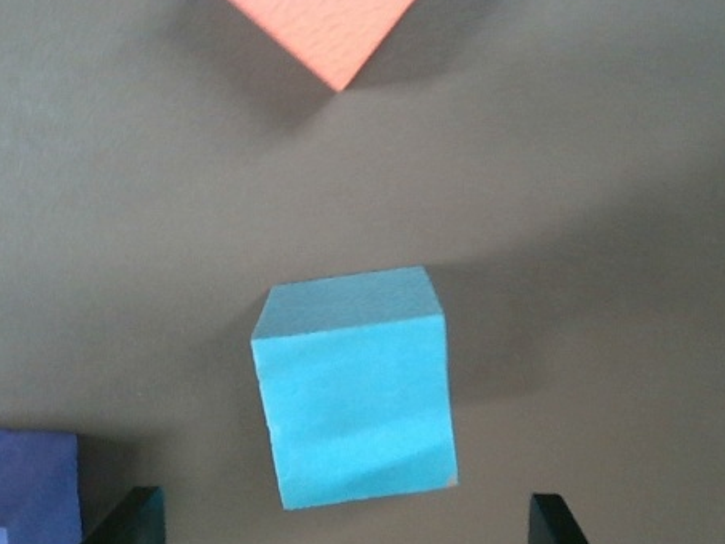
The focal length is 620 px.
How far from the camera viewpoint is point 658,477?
0.869ft

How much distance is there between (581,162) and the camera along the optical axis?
226 mm

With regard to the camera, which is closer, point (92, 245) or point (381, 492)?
point (381, 492)

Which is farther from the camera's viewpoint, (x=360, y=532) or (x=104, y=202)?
(x=360, y=532)

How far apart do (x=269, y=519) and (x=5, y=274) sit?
14.5 cm

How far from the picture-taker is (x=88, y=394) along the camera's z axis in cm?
25.1

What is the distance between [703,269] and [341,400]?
15.5cm

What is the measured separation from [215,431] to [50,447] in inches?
2.49

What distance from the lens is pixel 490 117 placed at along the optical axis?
0.727 feet

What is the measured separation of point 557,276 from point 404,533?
13.2 cm

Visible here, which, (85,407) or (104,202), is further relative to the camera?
(85,407)

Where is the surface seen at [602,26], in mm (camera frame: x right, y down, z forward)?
(83, -85, 214)

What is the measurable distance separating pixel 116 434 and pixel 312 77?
0.163 metres

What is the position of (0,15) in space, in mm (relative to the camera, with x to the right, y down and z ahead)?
(-120, -85, 212)

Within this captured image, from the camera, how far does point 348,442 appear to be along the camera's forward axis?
0.192 metres

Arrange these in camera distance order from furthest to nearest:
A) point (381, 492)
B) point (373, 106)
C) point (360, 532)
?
point (360, 532) → point (373, 106) → point (381, 492)

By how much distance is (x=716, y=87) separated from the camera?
8.65 inches

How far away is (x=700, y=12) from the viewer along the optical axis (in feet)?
0.698

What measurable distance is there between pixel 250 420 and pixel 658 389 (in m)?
0.170

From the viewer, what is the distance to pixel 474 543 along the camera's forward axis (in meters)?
0.273

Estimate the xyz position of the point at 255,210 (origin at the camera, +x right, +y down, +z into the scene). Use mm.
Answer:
(-39, -23, 231)

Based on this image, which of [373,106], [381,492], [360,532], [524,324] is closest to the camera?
[381,492]

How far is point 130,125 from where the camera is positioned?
0.222m
